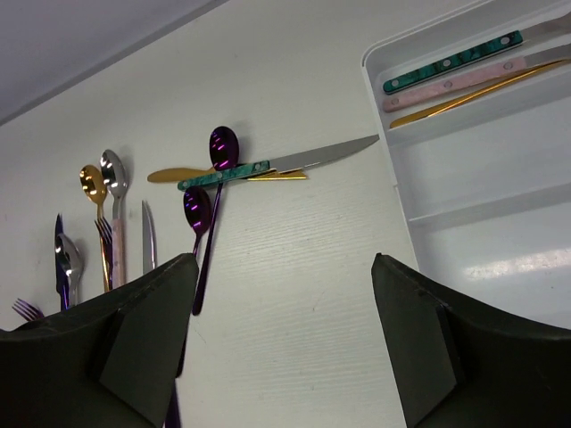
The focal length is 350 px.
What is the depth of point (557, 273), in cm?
25.5
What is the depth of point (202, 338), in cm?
37.2
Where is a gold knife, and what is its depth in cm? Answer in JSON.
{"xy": [447, 106], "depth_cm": 30.8}
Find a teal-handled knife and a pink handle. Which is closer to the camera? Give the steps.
Teal-handled knife: at (312, 158), depth ~ 36.0 cm
Pink handle: at (407, 98), depth ~ 32.1 cm
Comparison: 32.1 < 36.0
Answer: pink handle
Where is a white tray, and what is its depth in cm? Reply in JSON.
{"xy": [480, 169], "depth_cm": 29.1}
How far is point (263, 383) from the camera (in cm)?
33.4
